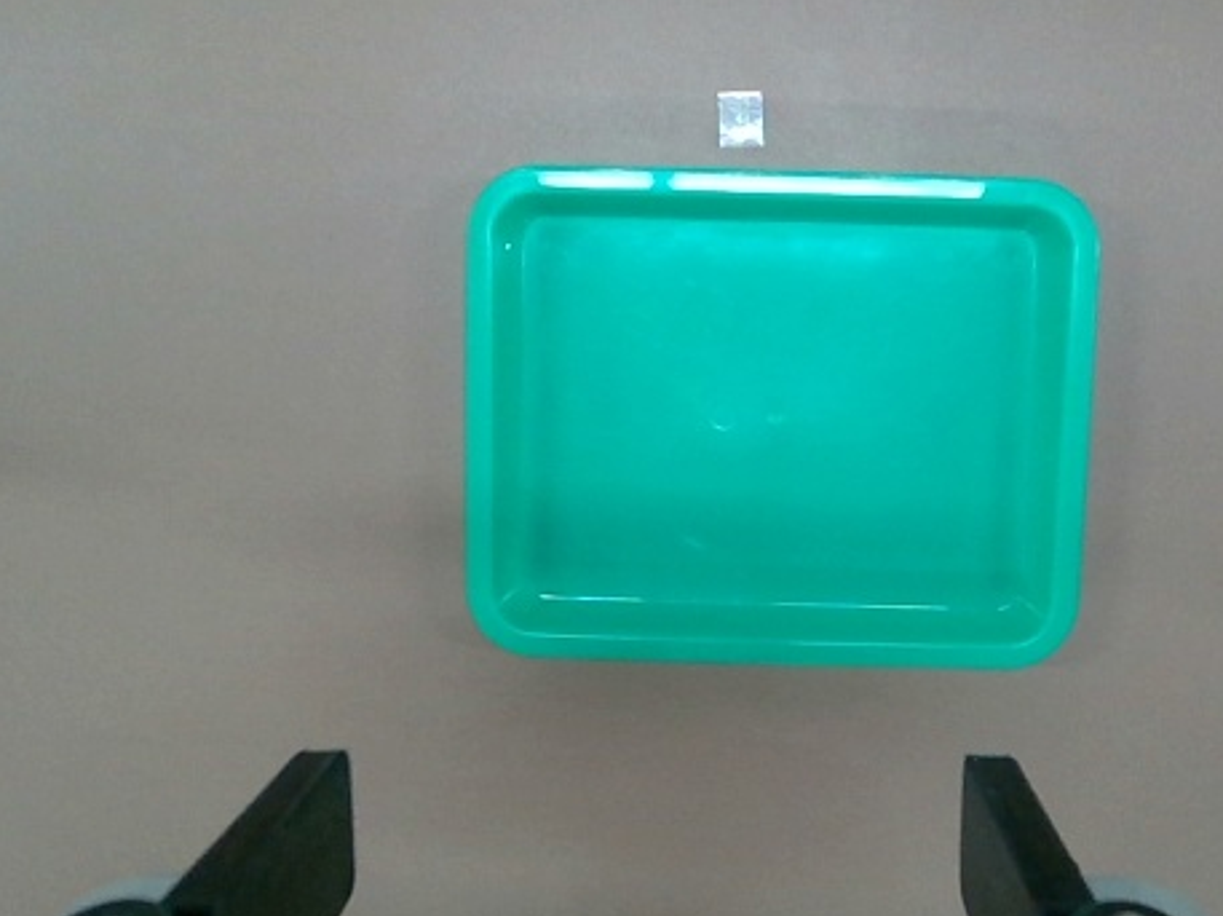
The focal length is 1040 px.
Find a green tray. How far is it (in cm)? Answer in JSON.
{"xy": [780, 408], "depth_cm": 58.5}
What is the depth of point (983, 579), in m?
0.599
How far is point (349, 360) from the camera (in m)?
0.582
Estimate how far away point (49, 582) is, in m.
0.601
